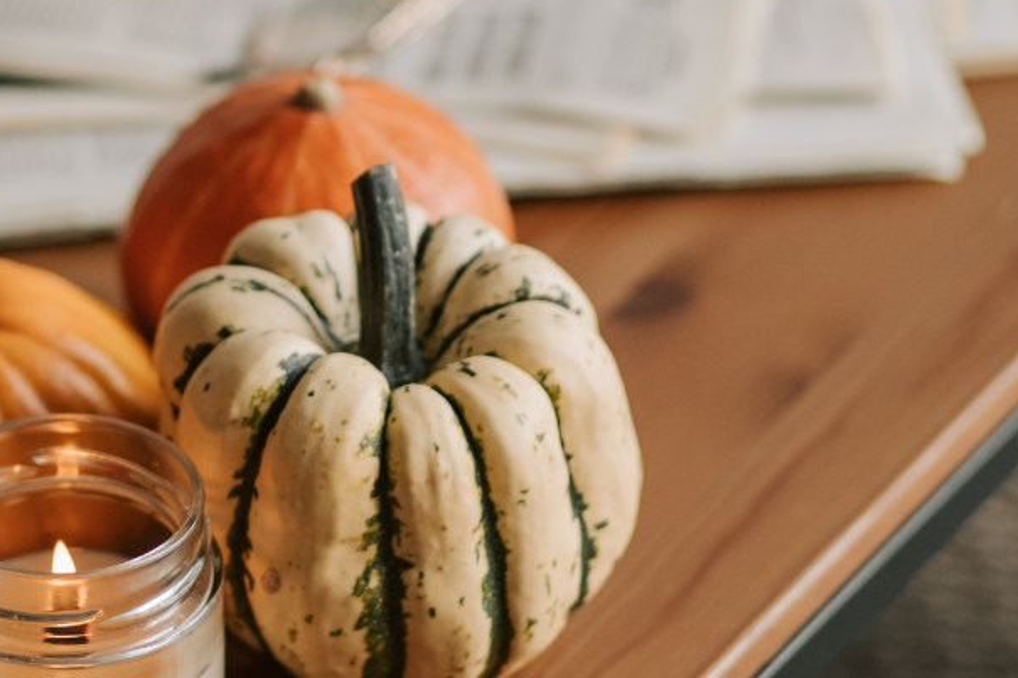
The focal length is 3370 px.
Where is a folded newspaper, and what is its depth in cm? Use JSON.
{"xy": [575, 59], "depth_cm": 79.0}
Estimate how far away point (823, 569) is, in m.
0.671
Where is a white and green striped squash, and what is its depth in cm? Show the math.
Pixel: (398, 446)
Opposite edges: (292, 216), (508, 672)
Span in the image = sqrt((508 - 292)**2 + (672 - 216)**2) = 505 px
True span ~ 9.0 cm
Distance from the camera = focal length * true span / span in the image = 3370 * 9.0 / 505 = 60.1 cm
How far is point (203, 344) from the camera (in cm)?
61.5
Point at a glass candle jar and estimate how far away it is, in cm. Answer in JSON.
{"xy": [64, 645], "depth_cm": 58.2}
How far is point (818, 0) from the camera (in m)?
0.812
